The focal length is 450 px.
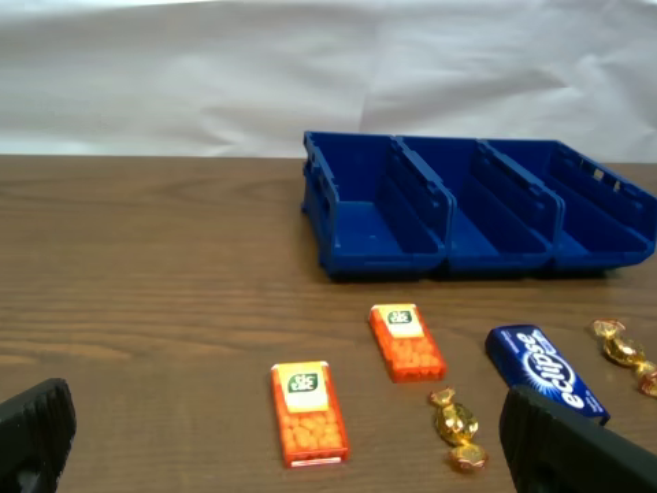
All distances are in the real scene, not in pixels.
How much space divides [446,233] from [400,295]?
0.06m

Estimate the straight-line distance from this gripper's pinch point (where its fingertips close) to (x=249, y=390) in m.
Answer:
0.20

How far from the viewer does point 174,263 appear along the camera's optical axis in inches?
15.15

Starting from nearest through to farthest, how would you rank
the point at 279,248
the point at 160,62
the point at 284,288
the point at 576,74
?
the point at 284,288 < the point at 279,248 < the point at 160,62 < the point at 576,74

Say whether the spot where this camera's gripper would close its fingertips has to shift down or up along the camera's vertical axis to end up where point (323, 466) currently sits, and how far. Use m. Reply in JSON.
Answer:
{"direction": "down", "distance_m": 0.087}

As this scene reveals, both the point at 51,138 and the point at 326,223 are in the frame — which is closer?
the point at 326,223

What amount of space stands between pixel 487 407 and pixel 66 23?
1.805 ft

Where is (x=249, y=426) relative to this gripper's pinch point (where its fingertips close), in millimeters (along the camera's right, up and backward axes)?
(-37, -72, -166)

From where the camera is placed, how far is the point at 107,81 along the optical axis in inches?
19.72

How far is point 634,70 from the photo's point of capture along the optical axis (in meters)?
0.65

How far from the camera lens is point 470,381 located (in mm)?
319

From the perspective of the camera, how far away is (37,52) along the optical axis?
467mm

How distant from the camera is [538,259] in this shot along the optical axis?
40.8 cm

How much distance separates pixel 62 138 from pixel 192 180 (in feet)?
0.59

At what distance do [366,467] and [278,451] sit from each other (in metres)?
0.05

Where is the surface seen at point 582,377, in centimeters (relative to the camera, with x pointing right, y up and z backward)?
(18.0, -9.4, -33.8)

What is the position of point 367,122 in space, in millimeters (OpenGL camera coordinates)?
(51, 166, -605)

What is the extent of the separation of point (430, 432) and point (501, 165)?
11.43 inches

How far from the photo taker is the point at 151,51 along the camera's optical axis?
19.43 inches

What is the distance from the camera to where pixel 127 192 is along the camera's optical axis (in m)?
0.48

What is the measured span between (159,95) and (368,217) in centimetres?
29.4

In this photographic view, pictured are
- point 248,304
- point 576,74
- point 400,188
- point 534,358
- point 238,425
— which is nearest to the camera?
point 238,425

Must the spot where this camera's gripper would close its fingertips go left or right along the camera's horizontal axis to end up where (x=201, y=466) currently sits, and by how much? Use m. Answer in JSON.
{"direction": "left", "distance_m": 0.059}

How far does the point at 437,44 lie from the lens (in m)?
0.57

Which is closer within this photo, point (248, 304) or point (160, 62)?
point (248, 304)

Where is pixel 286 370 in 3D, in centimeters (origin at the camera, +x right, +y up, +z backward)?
(-2.7, -8.0, -28.4)

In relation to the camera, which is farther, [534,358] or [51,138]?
[51,138]
